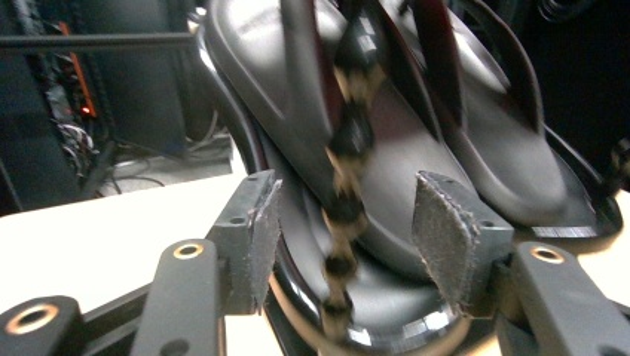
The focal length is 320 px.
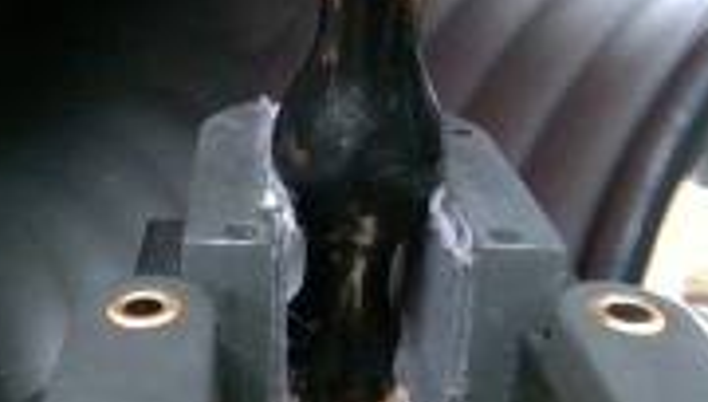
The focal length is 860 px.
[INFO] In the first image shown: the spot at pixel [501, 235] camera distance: 7.3 cm
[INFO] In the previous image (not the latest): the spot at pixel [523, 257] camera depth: 6.7 cm
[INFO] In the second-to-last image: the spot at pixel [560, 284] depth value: 6.0 cm
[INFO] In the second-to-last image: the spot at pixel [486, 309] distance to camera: 7.7 cm
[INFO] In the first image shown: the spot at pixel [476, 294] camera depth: 7.7 cm
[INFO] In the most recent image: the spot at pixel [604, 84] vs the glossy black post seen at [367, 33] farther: the spot at pixel [604, 84]
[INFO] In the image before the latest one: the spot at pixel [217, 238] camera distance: 7.5 cm
